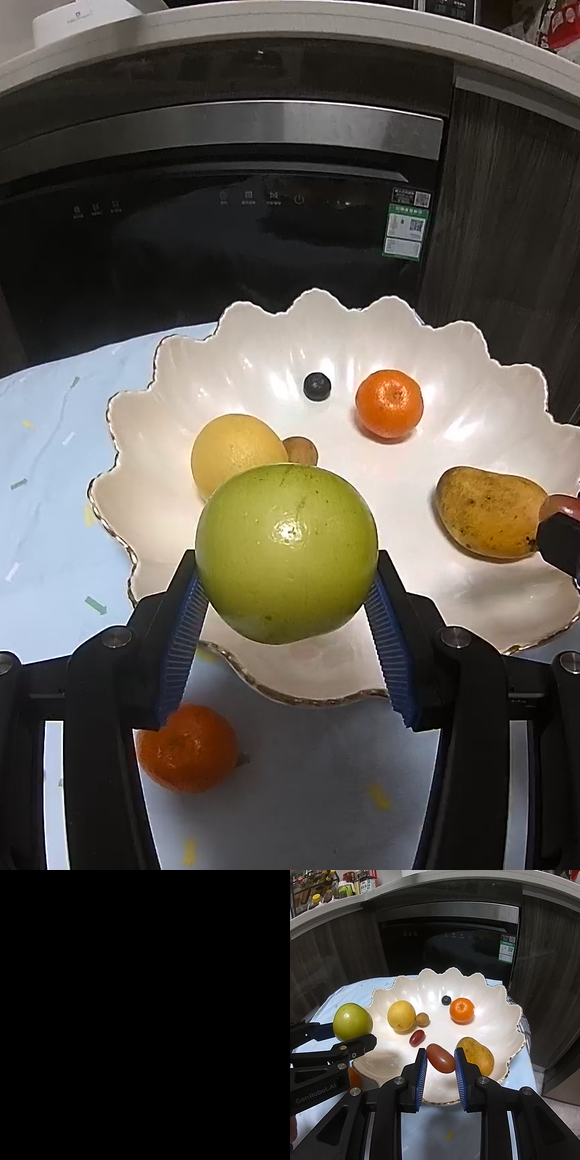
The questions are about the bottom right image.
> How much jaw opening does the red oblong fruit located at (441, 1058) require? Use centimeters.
Something like 1.7cm.
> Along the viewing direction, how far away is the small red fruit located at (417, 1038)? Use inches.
Estimated at 9.9in.
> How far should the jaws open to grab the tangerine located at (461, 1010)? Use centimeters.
Around 4.7cm across.
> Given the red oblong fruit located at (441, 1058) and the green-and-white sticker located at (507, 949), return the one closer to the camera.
The red oblong fruit is closer.
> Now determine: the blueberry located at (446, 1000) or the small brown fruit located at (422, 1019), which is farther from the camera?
That's the blueberry.
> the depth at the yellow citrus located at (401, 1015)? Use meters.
About 0.252m.
